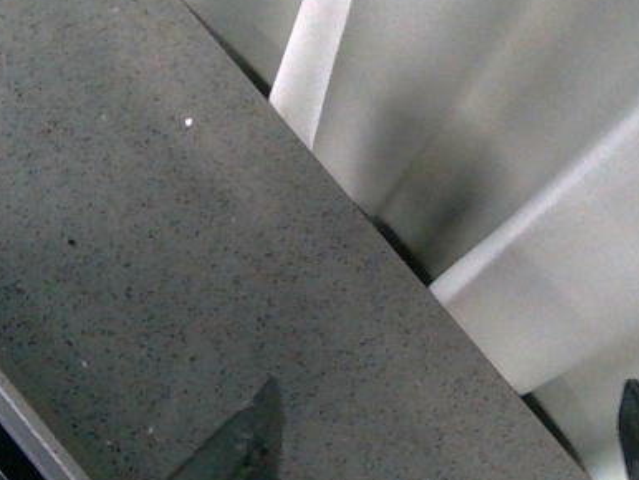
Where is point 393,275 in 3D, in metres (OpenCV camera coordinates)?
(0.048, 0.023, 0.427)

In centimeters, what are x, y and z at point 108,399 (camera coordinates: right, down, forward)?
(-10.7, 8.2, 34.7)

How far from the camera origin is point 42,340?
352 millimetres

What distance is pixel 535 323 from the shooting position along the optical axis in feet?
1.183

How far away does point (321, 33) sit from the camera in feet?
1.236

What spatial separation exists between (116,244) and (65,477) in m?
0.130

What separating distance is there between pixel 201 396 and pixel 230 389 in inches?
0.64

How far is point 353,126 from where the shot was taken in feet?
1.335

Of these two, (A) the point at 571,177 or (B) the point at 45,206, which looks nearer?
(A) the point at 571,177

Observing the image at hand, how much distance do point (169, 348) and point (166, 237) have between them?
0.068 metres

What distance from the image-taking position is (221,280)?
393 mm

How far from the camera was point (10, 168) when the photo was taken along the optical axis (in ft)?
1.288

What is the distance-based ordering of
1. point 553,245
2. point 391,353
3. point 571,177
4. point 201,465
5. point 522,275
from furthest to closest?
point 391,353
point 522,275
point 553,245
point 571,177
point 201,465

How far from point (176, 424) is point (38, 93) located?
221 millimetres

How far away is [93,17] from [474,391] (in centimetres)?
35.2

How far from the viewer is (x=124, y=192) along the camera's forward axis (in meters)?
0.403

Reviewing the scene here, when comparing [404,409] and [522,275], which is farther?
[404,409]

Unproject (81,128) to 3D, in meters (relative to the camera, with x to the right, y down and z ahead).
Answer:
(-0.143, -0.068, 0.417)

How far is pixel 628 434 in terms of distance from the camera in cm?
9.2

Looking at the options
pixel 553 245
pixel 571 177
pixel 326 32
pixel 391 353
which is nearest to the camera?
pixel 571 177

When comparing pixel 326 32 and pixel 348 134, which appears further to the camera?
pixel 348 134

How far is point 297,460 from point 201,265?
0.125 m

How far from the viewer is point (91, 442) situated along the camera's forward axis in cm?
33.5
